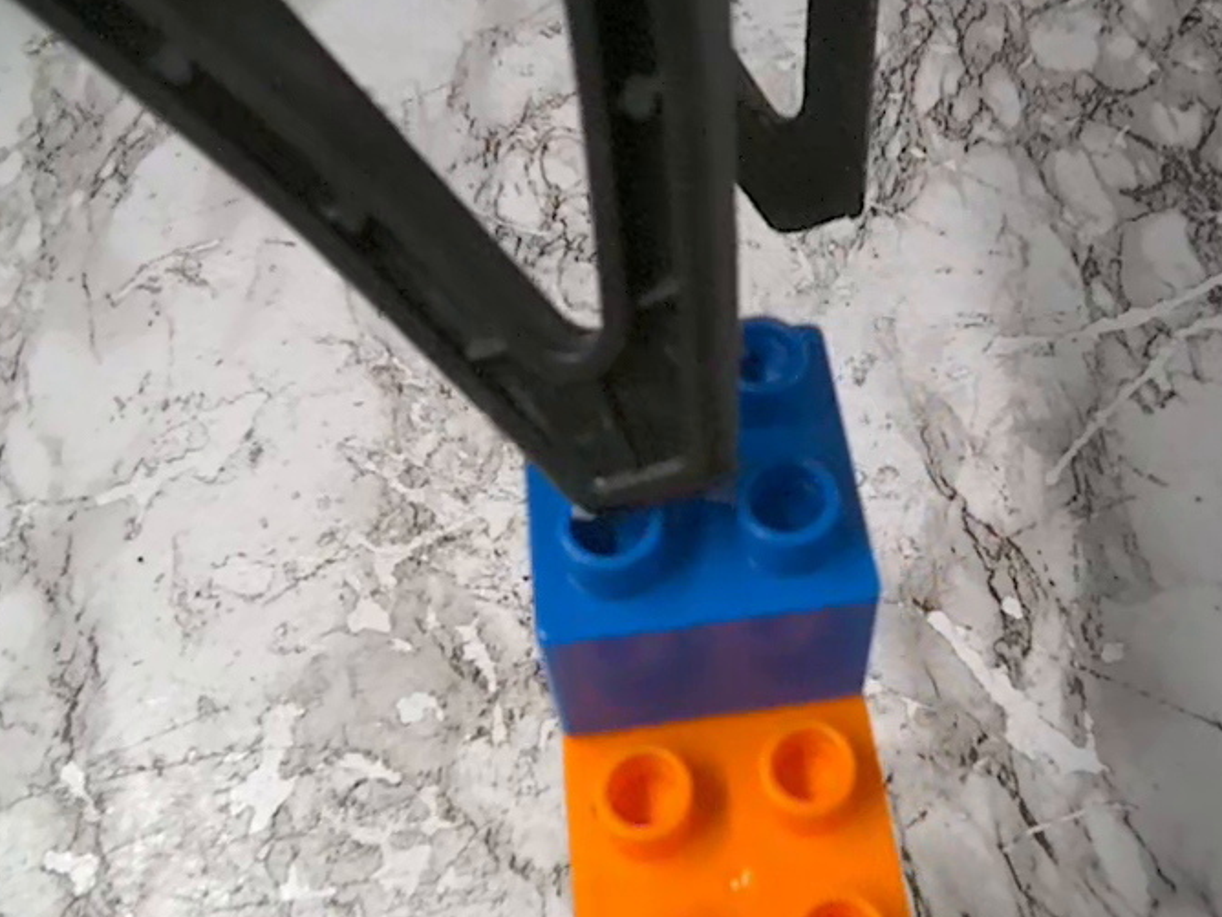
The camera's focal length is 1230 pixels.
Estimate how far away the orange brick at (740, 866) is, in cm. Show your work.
Physical size ≈ 3.1 cm
Edge pixels: (574, 889), (895, 845)
Apparent size = √((895 − 574)² + (889 − 845)²) = 324 px
Distance from the camera = focal length × physical size ÷ apparent size = 1230 × 3.1 ÷ 324 = 11.8 cm
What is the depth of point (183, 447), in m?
0.300
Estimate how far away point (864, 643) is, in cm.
11.6
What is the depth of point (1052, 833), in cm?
25.1
